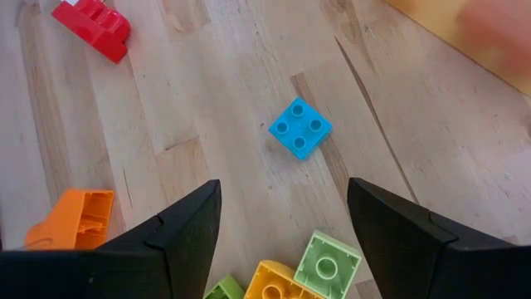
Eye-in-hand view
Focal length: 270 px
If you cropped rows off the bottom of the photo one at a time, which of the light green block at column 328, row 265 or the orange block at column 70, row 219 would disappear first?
The light green block.
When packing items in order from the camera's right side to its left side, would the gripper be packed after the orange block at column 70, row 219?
No.
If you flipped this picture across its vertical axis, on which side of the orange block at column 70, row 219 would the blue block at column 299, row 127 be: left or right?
Left.
